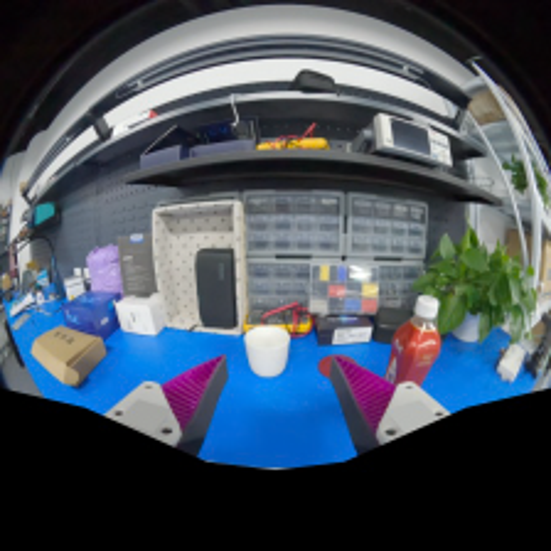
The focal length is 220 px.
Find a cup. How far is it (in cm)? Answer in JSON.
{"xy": [266, 350], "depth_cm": 36.4}
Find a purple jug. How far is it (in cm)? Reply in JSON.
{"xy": [104, 269], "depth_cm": 56.5}
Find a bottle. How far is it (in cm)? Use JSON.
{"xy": [416, 343], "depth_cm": 18.2}
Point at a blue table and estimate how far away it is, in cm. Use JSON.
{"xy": [271, 419], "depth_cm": 29.4}
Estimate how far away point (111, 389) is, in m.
0.290
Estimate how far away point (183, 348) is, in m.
0.489
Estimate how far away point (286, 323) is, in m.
0.550
